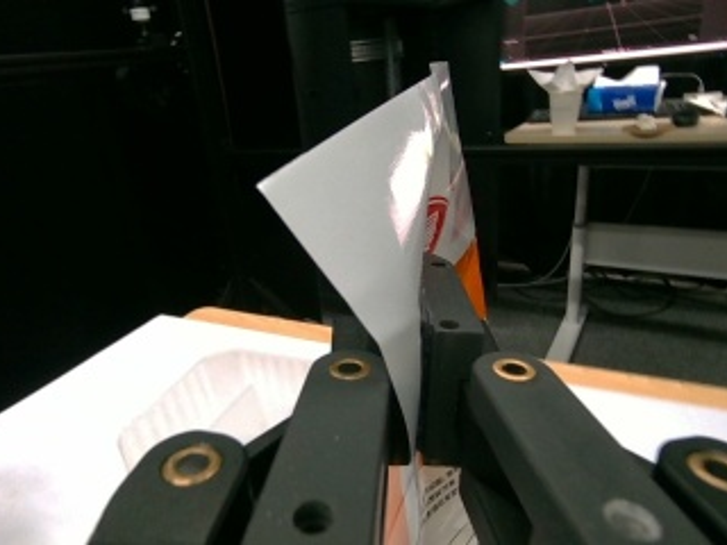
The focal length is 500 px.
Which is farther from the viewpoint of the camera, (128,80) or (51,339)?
(128,80)

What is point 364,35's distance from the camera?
1.840 metres

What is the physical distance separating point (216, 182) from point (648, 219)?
1416 millimetres

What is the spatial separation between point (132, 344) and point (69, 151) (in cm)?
76.1

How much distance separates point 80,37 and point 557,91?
3.793ft

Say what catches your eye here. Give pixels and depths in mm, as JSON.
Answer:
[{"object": "desk", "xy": [675, 135], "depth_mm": 1000}, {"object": "lit monitor", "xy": [616, 26], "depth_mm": 1553}, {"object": "tissue box", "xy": [625, 89], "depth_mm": 1257}]

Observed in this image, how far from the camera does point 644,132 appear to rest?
1.048 metres

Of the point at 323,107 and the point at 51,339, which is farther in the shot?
the point at 323,107

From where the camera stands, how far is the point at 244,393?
43.0cm

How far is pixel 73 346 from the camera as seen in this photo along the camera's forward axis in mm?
1241

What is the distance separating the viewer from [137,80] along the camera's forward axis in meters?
1.341

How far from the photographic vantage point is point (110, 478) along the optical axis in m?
0.441

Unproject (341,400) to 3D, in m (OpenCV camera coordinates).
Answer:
(-0.003, 0.017, 0.066)

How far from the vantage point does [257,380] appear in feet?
1.440

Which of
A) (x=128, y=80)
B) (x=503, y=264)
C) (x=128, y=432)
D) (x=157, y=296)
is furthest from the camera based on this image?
(x=503, y=264)

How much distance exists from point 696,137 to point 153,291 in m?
1.396

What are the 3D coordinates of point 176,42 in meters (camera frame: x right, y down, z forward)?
(-0.547, -0.674, 1.430)

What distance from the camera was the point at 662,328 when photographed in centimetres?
170.0
